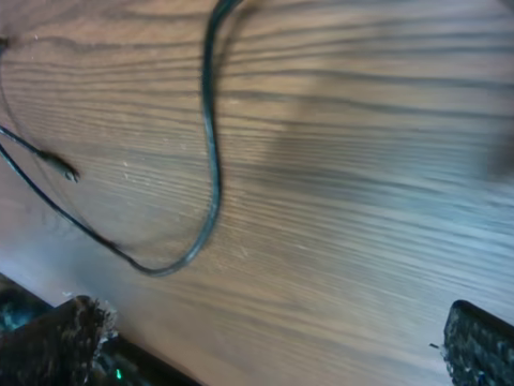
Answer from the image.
left or right from the jaws to the small plug seen at (x=54, y=161) ... Left.
TCP advance needed to reach the small plug seen at (x=54, y=161) ... 7.4 in.
